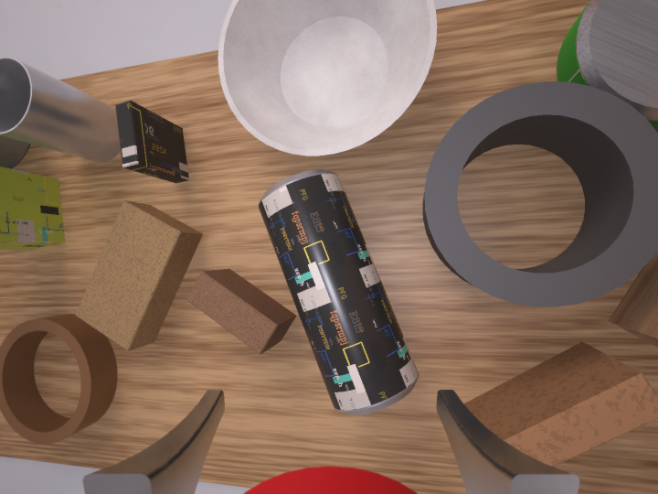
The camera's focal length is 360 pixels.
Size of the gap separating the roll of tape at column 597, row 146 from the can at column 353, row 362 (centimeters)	3.5
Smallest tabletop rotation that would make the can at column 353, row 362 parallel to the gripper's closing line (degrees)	68
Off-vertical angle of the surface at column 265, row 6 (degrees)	37
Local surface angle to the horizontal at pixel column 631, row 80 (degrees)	0
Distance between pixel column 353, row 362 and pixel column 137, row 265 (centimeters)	16.5
